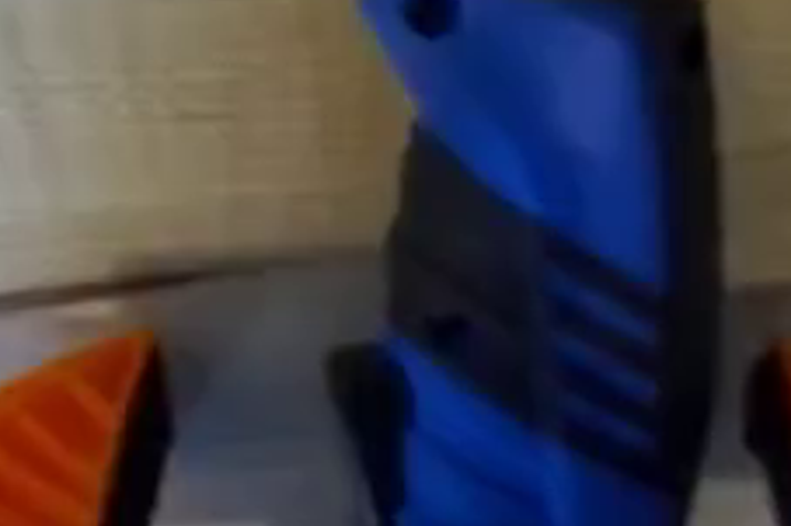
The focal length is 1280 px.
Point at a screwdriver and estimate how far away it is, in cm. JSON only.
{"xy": [534, 249], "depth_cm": 18.3}
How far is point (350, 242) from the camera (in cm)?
20.0
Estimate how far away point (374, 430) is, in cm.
20.2
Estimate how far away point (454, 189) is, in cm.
18.5
